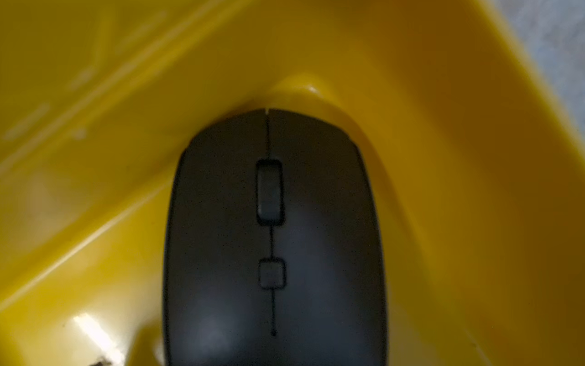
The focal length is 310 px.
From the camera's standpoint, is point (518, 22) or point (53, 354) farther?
point (518, 22)

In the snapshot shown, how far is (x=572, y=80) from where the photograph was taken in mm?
116

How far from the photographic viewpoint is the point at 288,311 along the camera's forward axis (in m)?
0.077

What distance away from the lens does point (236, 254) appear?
79mm

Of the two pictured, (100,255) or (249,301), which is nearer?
(249,301)

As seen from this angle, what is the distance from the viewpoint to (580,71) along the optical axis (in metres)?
0.117

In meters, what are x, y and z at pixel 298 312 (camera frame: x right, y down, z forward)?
(0.001, 0.031, 0.077)

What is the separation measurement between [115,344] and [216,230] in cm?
6.0

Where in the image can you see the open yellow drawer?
(486, 265)

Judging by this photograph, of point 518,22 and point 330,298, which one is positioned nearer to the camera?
point 330,298

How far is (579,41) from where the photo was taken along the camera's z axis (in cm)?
11.7

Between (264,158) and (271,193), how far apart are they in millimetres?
10

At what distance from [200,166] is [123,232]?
4.0cm

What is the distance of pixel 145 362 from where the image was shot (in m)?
0.096

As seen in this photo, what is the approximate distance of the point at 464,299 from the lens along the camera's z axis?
10.7 centimetres

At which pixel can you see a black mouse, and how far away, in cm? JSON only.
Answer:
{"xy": [273, 294], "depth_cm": 7.8}

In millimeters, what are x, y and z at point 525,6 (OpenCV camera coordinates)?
(74, -53, 118)

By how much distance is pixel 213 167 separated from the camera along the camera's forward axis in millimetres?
87

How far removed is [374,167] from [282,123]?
3.8 cm
